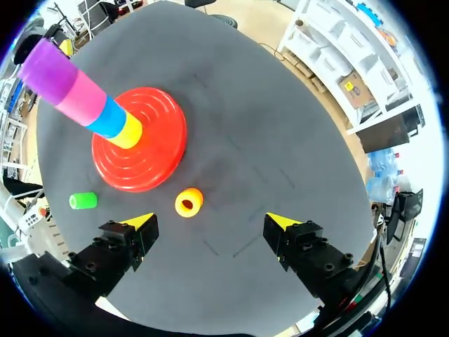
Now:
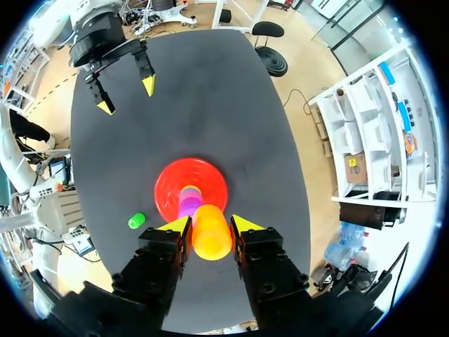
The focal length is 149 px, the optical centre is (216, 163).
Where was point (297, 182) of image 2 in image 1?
[282, 74]
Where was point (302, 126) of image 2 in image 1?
hidden
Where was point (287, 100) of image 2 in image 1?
hidden
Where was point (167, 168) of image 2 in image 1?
hidden
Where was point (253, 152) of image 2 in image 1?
[200, 60]
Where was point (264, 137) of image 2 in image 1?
[209, 45]
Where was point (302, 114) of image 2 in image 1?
hidden
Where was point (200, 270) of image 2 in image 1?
[192, 261]
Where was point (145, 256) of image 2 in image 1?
on the gripper
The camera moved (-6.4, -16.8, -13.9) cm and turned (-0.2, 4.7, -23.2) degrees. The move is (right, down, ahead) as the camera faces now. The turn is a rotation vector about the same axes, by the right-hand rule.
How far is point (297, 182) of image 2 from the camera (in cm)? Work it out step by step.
Match in image 1: (282, 74)
Lens distortion: too large to triangulate
Estimated depth ≈ 38.2 cm
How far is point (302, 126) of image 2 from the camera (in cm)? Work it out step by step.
Match in image 1: hidden, so can't triangulate
Estimated depth ≈ 122.2 cm
